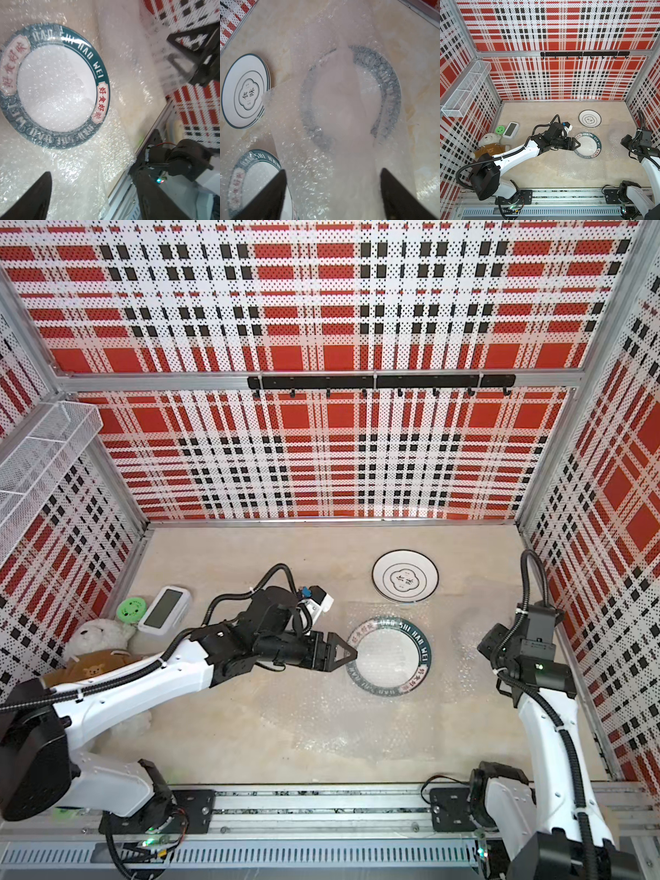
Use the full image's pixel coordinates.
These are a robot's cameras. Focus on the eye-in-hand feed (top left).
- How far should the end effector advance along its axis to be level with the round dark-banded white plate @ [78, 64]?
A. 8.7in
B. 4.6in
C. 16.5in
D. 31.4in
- A
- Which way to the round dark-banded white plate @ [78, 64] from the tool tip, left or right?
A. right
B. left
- B
